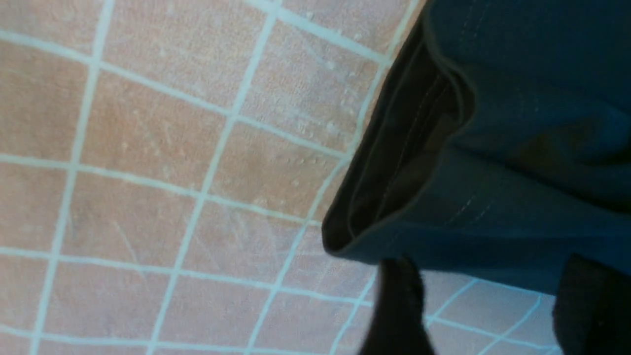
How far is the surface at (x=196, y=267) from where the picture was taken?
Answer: Approx. 0.204 m.
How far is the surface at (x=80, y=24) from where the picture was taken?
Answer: Approx. 0.144 m.
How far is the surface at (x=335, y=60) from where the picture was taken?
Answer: Approx. 0.167 m.
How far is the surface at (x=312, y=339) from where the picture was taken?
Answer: Approx. 0.246 m.
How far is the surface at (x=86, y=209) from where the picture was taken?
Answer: Approx. 0.178 m.
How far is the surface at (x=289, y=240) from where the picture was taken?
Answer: Approx. 0.208 m.
